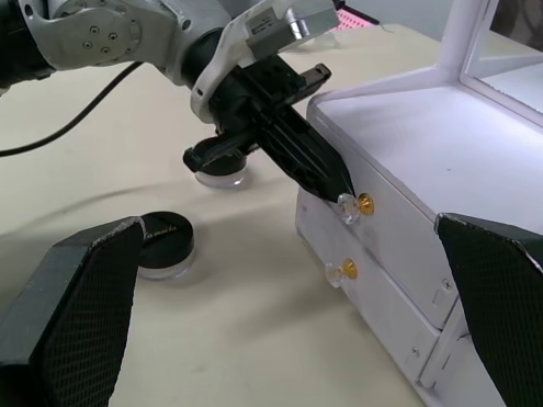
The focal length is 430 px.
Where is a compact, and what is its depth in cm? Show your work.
Pixel: (167, 257)
Endpoints: (166, 212), (166, 279)
Size in pixels = 279 - 212 = 67 px
Real size ~ 5.2 cm
Depth = focal length * real size / size in pixels = 430 * 5.2 / 67 = 33.4 cm
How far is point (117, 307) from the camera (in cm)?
8.3
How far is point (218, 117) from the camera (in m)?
0.268
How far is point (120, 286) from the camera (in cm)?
8.4
